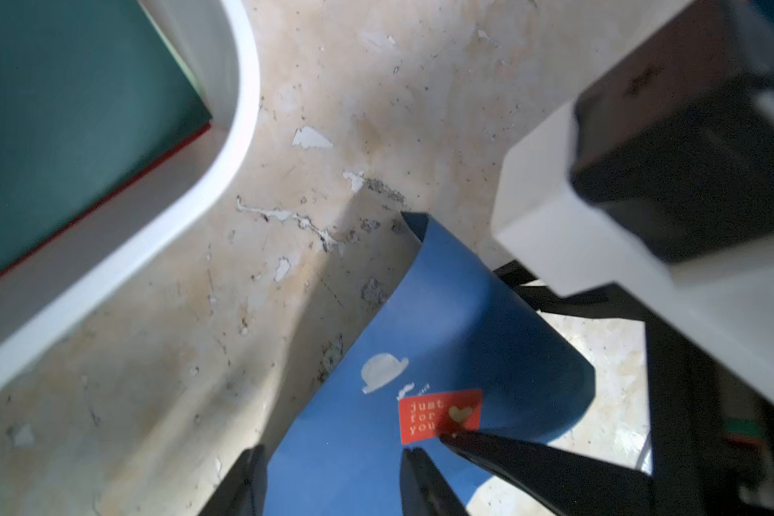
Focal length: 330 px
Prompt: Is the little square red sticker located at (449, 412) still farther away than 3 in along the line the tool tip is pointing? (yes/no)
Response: no

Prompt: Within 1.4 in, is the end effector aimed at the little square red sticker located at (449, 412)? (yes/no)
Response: no

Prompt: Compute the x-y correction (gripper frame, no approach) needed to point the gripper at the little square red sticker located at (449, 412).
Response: right 1.9 in, down 1.2 in

